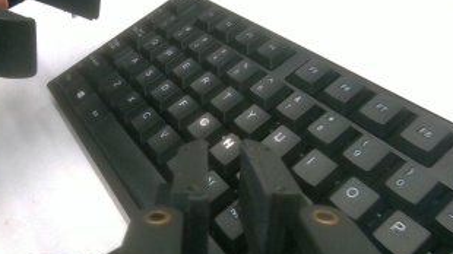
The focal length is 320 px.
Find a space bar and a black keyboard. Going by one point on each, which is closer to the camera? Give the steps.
Space bar: pixel (135, 178), depth ≈ 15.4 cm
Black keyboard: pixel (196, 76), depth ≈ 18.4 cm
Comparison: 15.4 < 18.4
Closer: space bar
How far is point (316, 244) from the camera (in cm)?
6.1
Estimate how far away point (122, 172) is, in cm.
15.9
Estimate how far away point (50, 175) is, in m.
0.192
